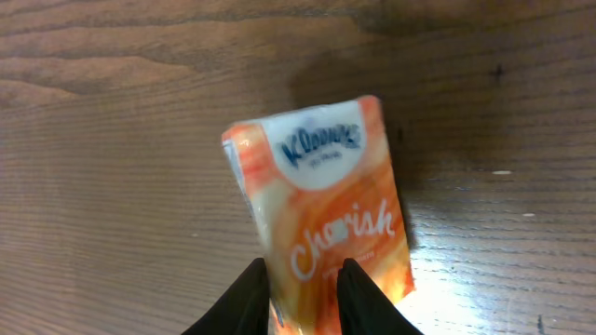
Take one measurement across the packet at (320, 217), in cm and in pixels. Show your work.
Real size ≈ 5.7 cm
Opposite edges: (298, 111), (336, 291)
Size in the image = sqrt((336 - 298)^2 + (291 - 111)^2) = 184 px
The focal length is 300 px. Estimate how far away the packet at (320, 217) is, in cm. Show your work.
Depth = focal length * real size / size in the image = 300 * 5.7 / 184 = 9.3 cm
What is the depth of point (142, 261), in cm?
18.1
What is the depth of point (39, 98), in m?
0.187
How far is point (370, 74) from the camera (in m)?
0.118
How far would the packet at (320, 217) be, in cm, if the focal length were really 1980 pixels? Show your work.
Depth = focal length * real size / size in the image = 1980 * 5.7 / 184 = 61.3 cm
